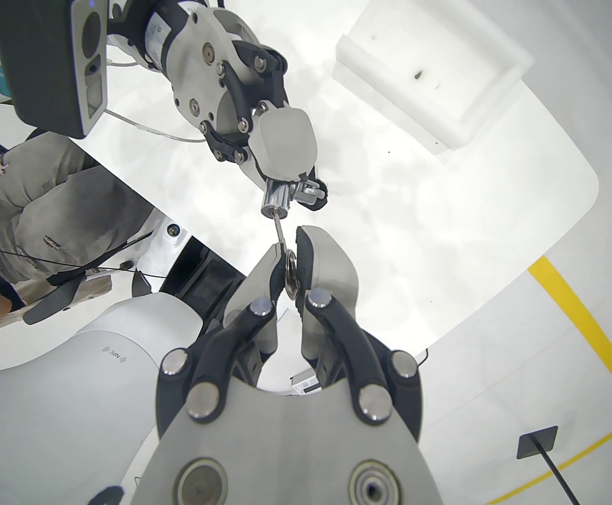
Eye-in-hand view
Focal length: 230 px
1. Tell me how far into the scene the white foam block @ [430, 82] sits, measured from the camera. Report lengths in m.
It's roughly 0.351 m from the lens.
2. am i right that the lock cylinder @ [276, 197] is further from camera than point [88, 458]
Nope.
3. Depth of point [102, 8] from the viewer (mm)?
It's about 86 mm away.
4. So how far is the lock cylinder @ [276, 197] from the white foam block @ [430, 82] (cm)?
The distance is about 38.4 cm.
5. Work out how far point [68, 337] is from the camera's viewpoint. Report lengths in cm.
152.7 cm, roughly.
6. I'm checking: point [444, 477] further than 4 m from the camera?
Nope.
